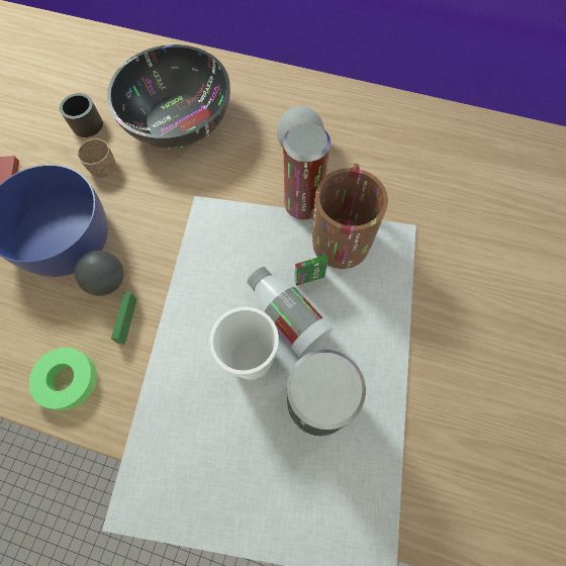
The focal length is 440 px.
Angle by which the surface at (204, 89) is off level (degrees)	46 degrees
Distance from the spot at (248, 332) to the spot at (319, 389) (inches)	5 inches
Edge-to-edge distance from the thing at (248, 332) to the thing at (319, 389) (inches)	1 inch
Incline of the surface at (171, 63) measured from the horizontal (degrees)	66 degrees
